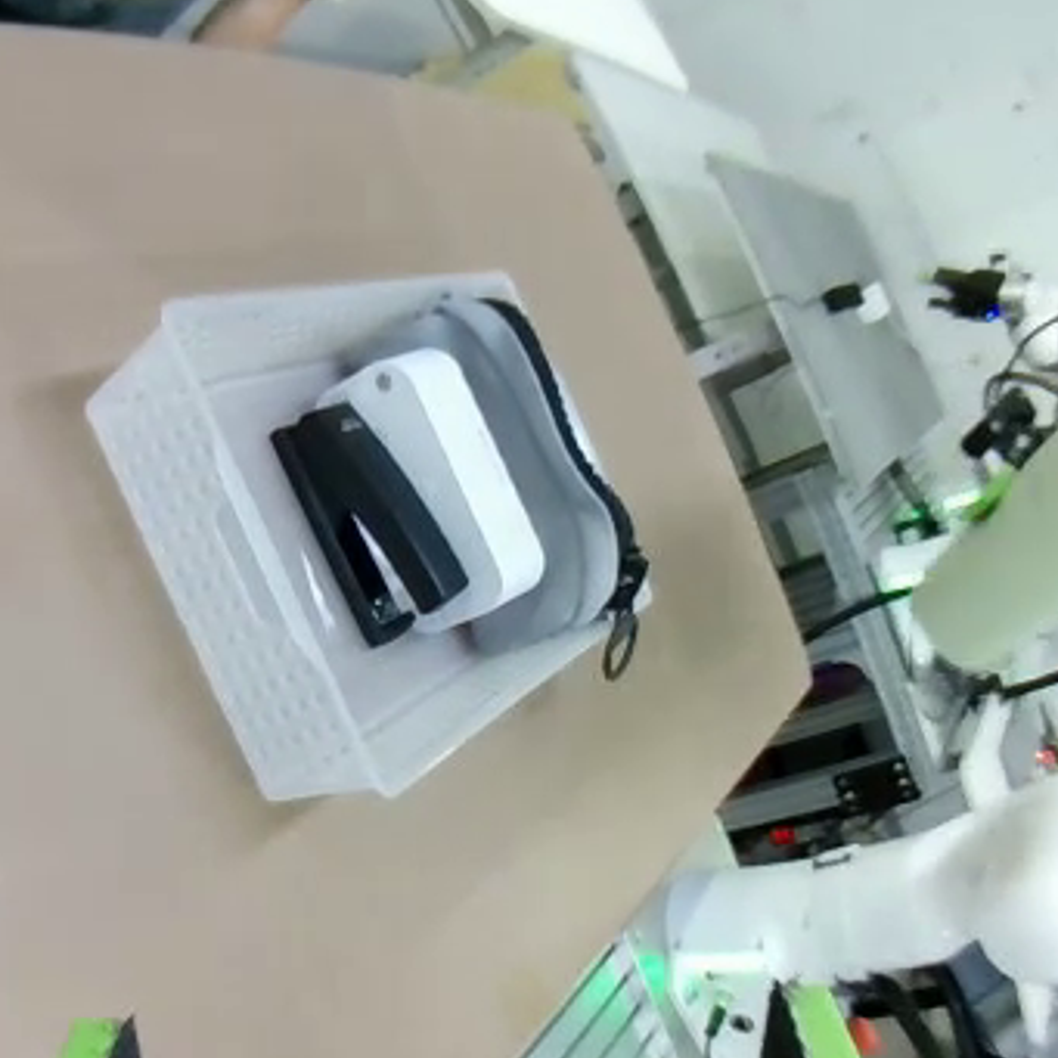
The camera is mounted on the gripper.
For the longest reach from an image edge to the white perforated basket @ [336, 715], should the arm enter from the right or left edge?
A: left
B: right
B

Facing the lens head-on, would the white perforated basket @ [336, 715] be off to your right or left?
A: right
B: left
A

